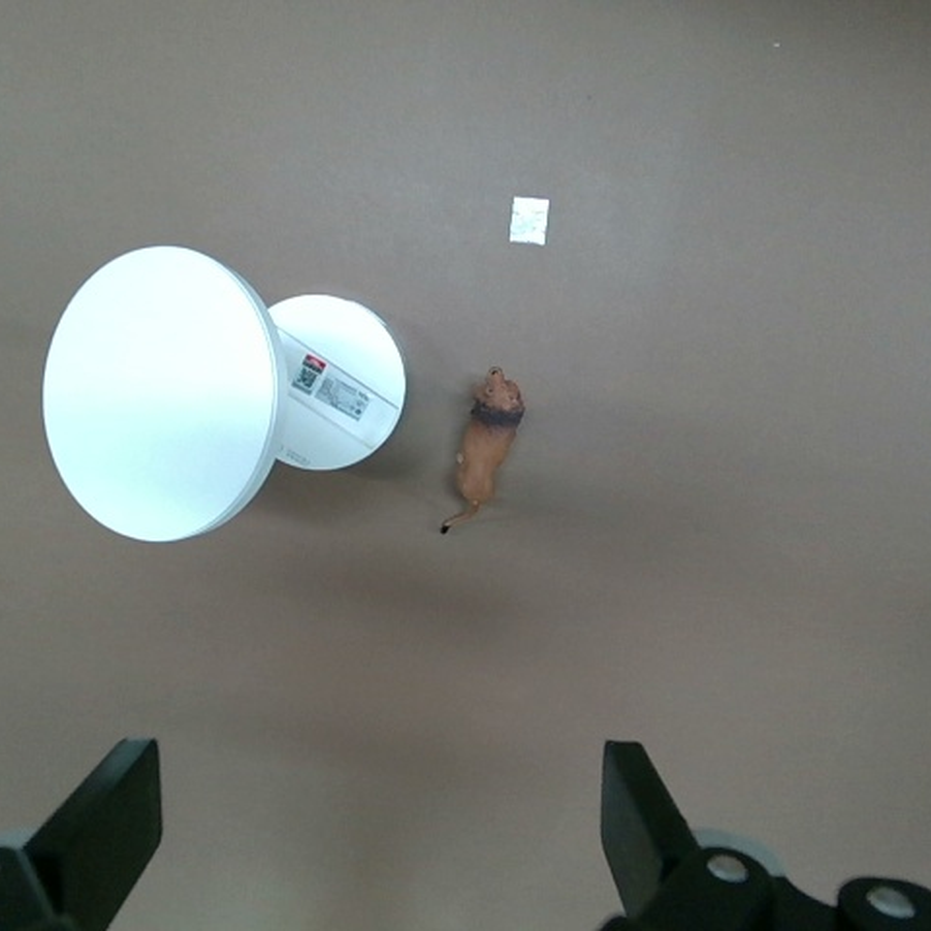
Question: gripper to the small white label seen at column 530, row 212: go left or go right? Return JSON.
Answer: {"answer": "right"}

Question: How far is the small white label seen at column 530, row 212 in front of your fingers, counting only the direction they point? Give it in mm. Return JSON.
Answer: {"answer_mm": 367}

